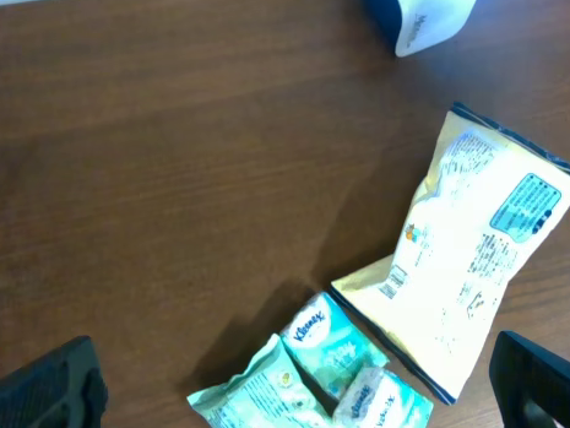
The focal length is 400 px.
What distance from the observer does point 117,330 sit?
328mm

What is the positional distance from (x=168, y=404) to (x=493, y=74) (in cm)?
44.7

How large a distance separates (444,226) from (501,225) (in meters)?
0.05

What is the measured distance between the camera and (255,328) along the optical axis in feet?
1.10

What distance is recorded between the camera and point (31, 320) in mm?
326

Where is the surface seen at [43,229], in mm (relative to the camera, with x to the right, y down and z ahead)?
(-208, 14, 347)

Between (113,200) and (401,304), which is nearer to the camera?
(401,304)

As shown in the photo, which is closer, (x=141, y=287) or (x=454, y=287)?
(x=454, y=287)

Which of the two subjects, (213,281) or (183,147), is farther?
(183,147)

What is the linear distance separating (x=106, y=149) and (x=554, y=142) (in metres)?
0.44

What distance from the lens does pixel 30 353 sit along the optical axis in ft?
1.05

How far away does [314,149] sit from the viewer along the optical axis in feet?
1.25

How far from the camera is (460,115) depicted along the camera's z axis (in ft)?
1.12

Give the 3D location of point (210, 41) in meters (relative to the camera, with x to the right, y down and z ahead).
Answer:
(-0.076, -0.176, 0.408)

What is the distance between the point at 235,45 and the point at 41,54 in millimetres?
189

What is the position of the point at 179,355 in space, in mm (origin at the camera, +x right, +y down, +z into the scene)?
(-85, 115, 325)

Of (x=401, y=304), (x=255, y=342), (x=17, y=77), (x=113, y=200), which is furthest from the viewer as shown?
(x=17, y=77)

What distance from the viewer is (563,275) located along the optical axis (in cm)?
36.0

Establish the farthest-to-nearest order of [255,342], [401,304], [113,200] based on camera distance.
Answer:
1. [113,200]
2. [255,342]
3. [401,304]

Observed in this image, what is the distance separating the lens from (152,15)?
412 millimetres

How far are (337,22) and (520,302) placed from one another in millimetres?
333

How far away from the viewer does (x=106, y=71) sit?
0.39 meters

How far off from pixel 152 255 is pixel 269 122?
16.4cm
